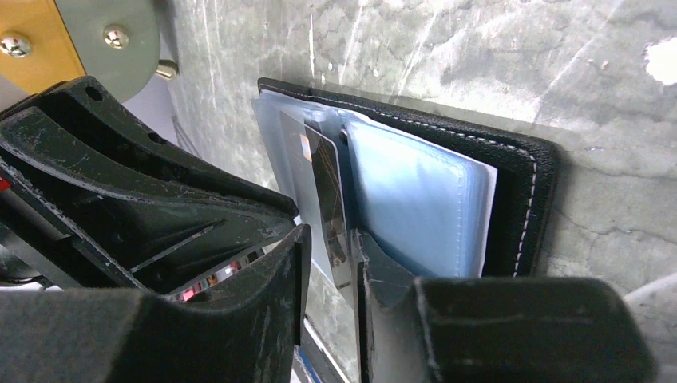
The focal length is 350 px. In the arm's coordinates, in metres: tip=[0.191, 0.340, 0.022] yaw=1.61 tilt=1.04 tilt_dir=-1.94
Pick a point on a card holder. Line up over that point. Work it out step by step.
Card holder: at (520, 155)
Spot straight below the gripper: (336, 231)
Offset right in the image ≈ 0.067 m
Offset up in the image ≈ 0.059 m
Image right, in the arm's axes = (cos(yaw), sin(yaw)) = (cos(1.61), sin(1.61)) = (-0.039, 0.999)
Image up, in the arm's axes = (-sin(yaw), cos(yaw)) = (-0.999, -0.039)
Move = offset right × image right + offset up × image up = 0.067 × (-0.039, 0.999) + 0.059 × (-0.999, -0.039) = (-0.062, 0.065) m
Target = tip + move = (0.191, 0.340) + (-0.062, 0.065) = (0.129, 0.405) m
Distance to move = √((-0.062)² + 0.065²) = 0.090 m
Lined up to begin with (within 0.02 m)? 0.090 ≥ 0.02, so no
